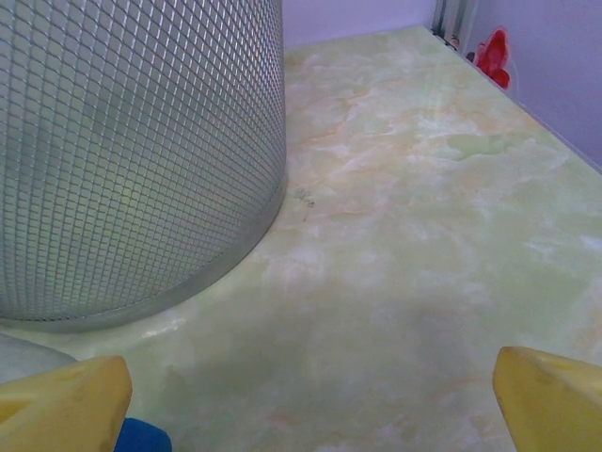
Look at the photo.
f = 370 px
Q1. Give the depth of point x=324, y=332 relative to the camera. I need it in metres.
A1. 0.172 metres

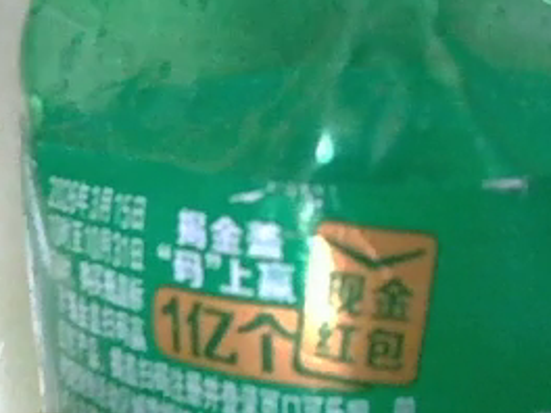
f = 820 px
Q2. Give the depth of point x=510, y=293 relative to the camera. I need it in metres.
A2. 0.051 metres

